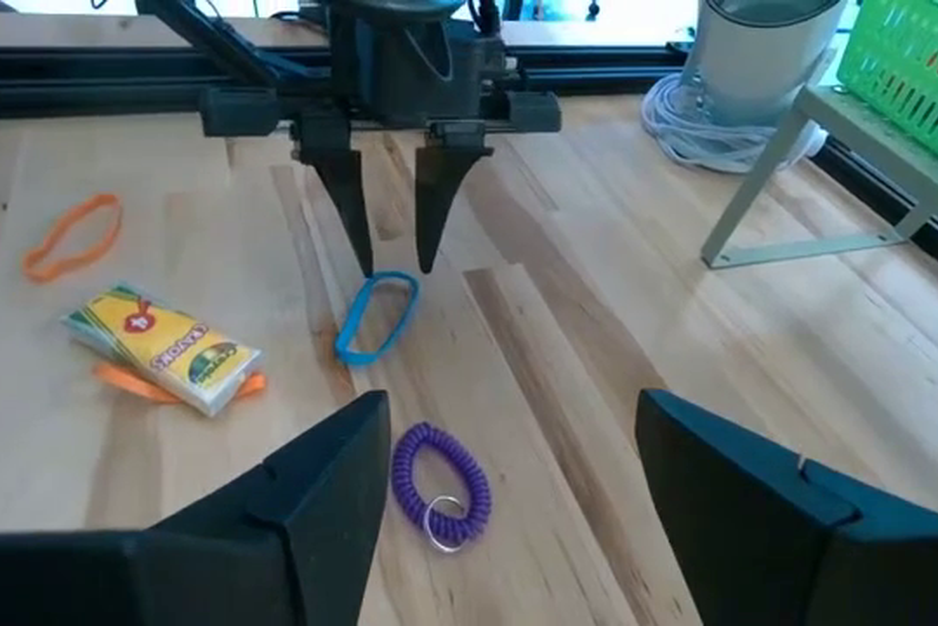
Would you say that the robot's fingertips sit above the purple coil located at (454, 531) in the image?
yes

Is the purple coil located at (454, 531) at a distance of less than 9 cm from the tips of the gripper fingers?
no

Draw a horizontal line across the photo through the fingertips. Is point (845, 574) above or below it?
below

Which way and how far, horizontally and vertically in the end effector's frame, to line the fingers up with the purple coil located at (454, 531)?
1.9 cm to the left / 12.5 cm down

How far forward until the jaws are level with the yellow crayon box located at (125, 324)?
16.8 cm

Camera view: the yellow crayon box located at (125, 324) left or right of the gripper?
left

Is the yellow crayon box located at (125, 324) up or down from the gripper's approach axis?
down

